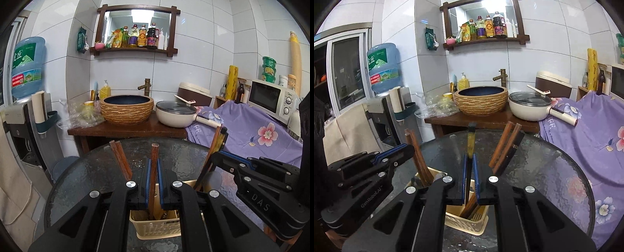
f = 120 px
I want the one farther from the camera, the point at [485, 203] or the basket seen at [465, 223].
basket seen at [465, 223]
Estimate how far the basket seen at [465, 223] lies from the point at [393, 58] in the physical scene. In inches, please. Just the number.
40.7
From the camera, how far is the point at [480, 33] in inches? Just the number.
30.0
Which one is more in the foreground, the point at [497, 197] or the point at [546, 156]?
point at [497, 197]
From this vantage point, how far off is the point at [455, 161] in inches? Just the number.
17.7
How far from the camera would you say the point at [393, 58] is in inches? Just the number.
26.6
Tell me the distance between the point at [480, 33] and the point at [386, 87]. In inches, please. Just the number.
33.7
